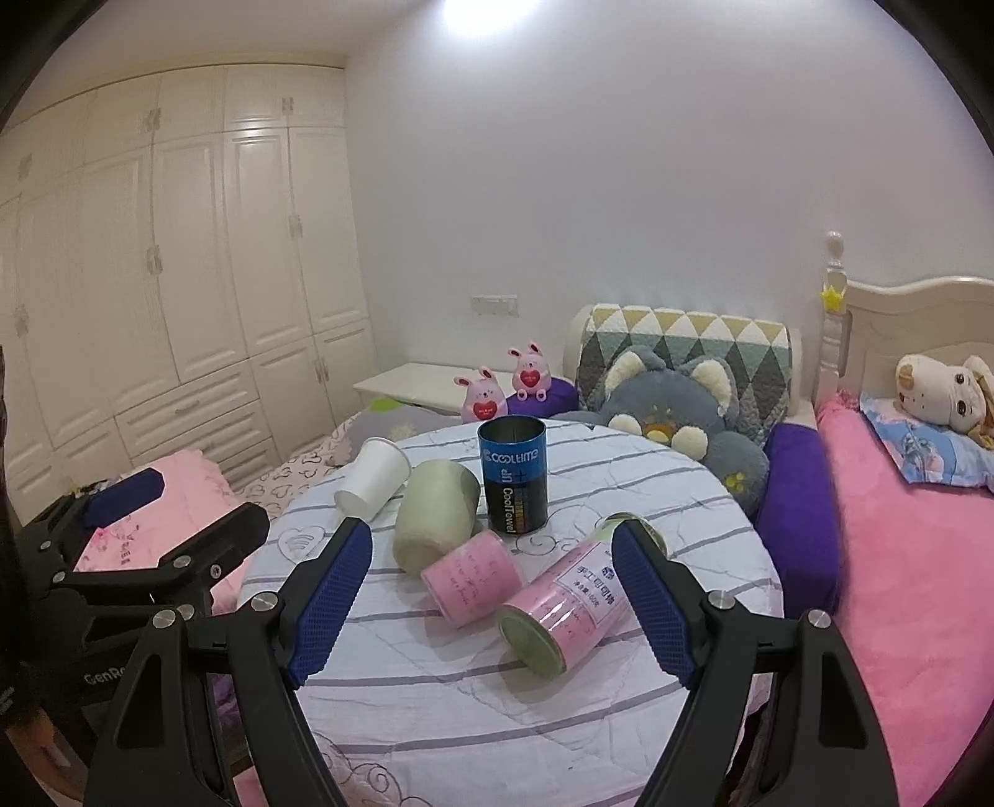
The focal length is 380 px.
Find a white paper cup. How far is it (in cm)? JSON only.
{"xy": [371, 477], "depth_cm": 42.7}
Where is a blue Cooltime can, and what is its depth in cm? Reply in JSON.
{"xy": [513, 475], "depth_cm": 35.5}
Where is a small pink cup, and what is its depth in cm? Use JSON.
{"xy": [474, 579], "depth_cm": 27.5}
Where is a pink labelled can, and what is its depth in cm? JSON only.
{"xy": [560, 606], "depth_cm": 22.1}
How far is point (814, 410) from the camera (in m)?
0.847
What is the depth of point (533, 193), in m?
1.255
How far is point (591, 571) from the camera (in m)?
0.243
